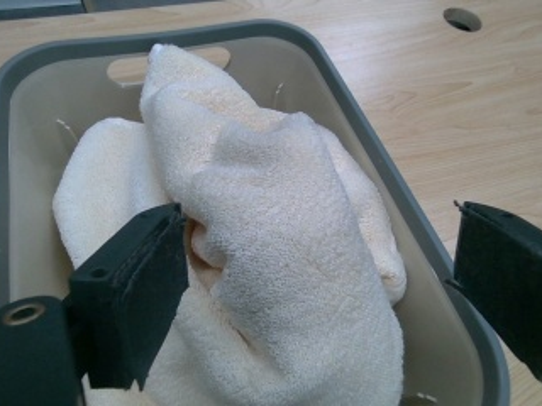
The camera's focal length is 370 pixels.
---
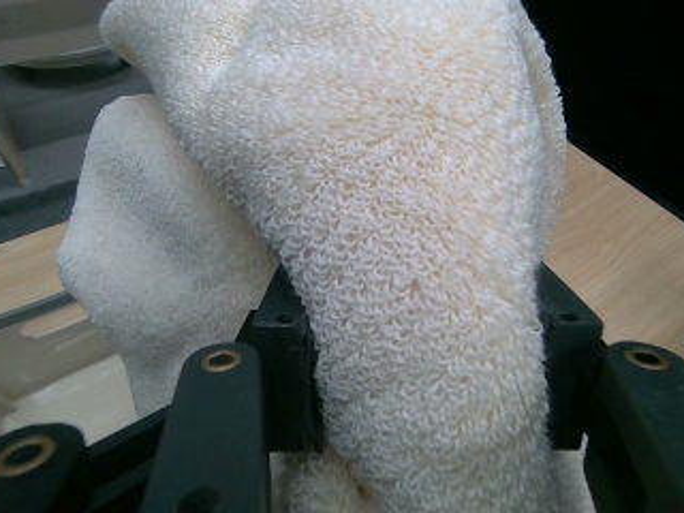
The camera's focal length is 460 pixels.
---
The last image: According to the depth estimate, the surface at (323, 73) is 8.0 cm from the camera.
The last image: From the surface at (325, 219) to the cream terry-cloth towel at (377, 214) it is 0.8 cm.
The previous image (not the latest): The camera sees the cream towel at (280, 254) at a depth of 13.1 cm.
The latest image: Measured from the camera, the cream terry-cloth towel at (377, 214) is 7.4 cm away.
